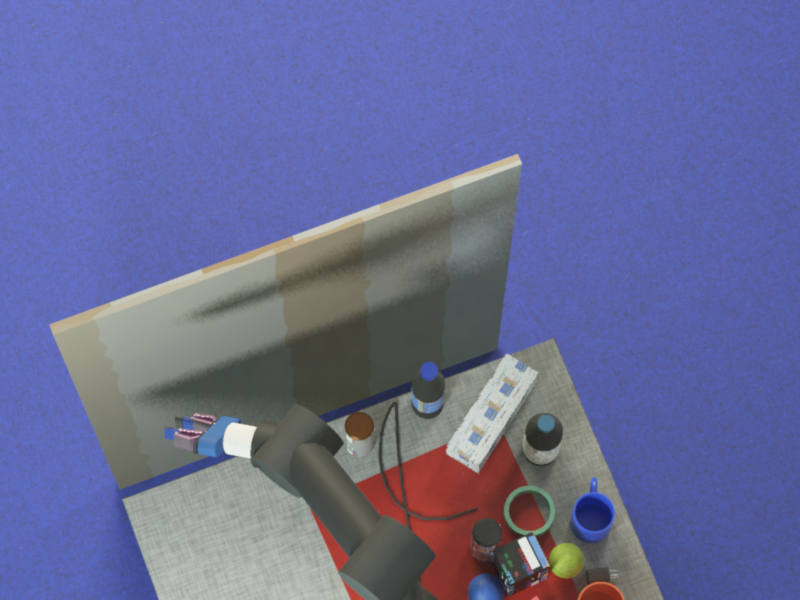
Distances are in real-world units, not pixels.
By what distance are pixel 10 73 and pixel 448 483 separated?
1711 millimetres

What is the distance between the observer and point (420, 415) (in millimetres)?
5042

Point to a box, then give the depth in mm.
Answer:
(520, 564), 4853 mm

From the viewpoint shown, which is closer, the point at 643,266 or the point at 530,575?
the point at 530,575

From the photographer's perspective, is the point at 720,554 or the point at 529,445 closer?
the point at 529,445

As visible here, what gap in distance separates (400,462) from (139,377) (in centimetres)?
53.2

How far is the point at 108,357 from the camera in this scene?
4.976m

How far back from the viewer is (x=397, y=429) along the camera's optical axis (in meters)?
5.043

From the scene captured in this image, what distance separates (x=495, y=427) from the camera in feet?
16.342

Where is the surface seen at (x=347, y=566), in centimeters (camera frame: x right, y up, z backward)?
(-8.5, -42.9, -442.7)

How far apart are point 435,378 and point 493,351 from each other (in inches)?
44.10

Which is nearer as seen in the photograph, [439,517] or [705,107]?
[439,517]

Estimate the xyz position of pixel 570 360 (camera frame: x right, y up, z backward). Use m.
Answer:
(0.370, -0.131, -5.967)

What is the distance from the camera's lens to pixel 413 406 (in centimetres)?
502.8

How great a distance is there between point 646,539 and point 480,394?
99.4 centimetres

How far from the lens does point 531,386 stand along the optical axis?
503.0 centimetres

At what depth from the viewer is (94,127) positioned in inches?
240.95

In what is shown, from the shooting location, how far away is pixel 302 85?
6.150m
